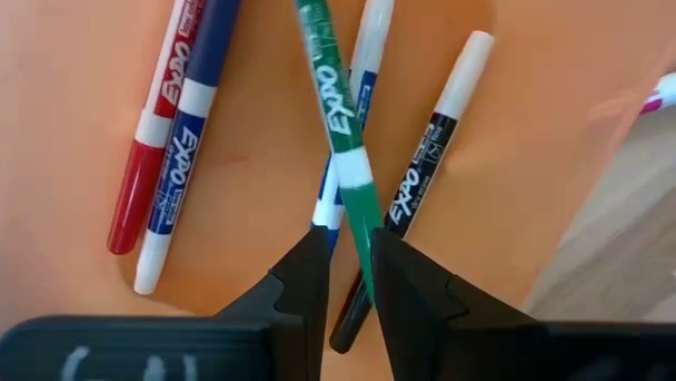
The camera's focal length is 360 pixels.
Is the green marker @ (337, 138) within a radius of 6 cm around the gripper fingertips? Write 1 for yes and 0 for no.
1

